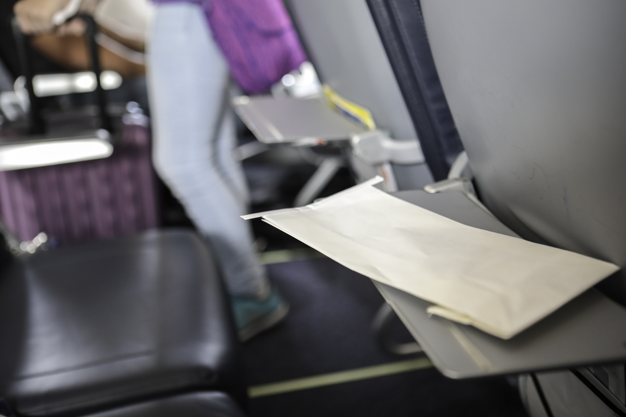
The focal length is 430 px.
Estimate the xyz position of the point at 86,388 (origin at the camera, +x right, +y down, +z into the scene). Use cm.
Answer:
(-32, 25, 61)

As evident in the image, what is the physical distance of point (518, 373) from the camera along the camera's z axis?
0.87ft

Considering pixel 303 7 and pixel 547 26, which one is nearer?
pixel 547 26

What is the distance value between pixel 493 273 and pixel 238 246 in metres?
0.96

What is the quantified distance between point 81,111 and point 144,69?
55 centimetres

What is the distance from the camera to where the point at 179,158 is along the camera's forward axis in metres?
1.11

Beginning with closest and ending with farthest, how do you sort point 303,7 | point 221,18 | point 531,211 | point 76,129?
1. point 531,211
2. point 303,7
3. point 221,18
4. point 76,129

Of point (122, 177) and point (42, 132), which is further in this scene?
point (122, 177)

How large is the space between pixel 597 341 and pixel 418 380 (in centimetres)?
94

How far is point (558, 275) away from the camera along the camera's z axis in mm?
316

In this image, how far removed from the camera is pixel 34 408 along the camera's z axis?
584 millimetres

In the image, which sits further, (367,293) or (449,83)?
(367,293)

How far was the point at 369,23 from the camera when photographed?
0.62 metres

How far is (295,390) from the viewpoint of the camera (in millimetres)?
1140

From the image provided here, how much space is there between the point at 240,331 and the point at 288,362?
176 mm

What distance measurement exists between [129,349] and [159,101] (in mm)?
633

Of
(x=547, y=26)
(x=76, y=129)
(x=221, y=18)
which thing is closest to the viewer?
(x=547, y=26)

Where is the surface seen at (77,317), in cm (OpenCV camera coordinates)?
(-40, 19, 74)

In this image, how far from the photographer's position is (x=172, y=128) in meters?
1.07

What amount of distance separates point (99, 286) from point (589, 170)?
0.80 meters

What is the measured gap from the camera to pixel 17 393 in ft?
1.95

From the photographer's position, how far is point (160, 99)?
1062 millimetres

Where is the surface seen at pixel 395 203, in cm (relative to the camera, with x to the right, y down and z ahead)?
(8, -1, 44)
